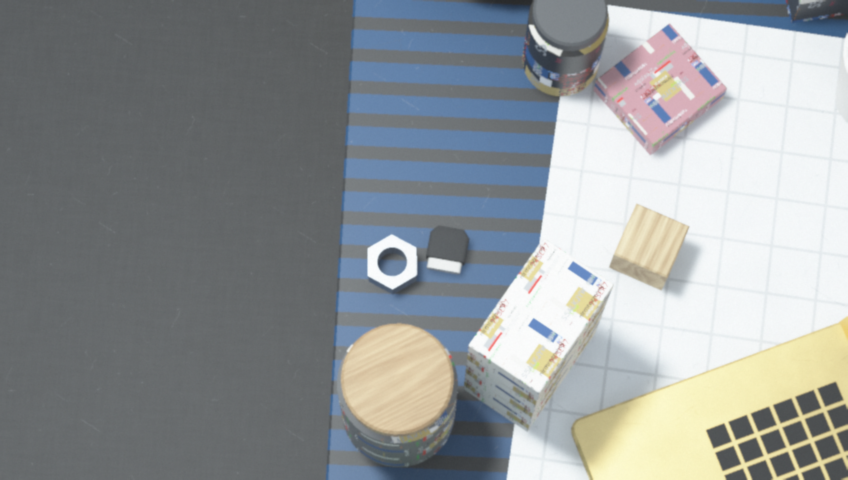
> Let me know the depth of the surface at (343, 410). Round it.
Looks like 1.6m.
> Let me know the depth of the cube seen at (649, 246). Round it.
Looks like 1.7m.
> Let me know the depth of the jar seen at (564, 44). Round it.
Looks like 1.6m.
> Let me know the depth of the plug seen at (447, 249). Round it.
Looks like 1.7m.
> Let me know the depth of the surface at (318, 415). Round it.
Looks like 2.3m.
> Let me know the depth of the box seen at (659, 89). Round it.
Looks like 1.7m.
